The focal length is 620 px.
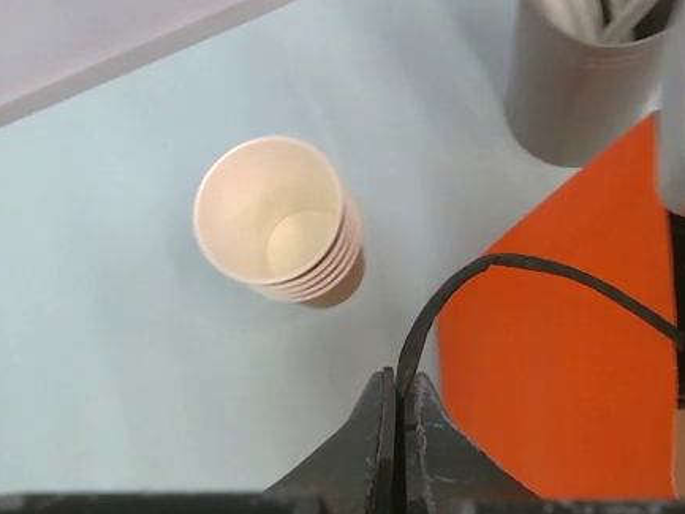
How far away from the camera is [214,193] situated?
0.385 m

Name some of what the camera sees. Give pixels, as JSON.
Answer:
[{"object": "bag", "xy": [560, 383]}]

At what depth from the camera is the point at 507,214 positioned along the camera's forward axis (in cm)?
47.5

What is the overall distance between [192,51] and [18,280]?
246 millimetres

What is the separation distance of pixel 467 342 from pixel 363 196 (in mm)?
171

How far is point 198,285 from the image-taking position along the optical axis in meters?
0.509

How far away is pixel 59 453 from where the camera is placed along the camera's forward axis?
0.492 meters

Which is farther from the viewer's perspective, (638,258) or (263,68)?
(263,68)

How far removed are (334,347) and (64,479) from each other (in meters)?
0.233

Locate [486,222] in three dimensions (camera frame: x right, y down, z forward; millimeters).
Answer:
(112, -27, 477)

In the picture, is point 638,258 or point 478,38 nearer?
point 638,258

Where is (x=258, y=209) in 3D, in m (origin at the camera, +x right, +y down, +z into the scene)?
(-0.055, -0.031, 0.426)

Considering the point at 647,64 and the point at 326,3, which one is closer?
the point at 647,64

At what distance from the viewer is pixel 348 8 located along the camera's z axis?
1.830 feet

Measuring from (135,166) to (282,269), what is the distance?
0.186 metres

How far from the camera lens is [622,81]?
1.199 ft

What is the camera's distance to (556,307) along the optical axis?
0.882ft

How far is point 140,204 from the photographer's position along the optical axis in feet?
1.775
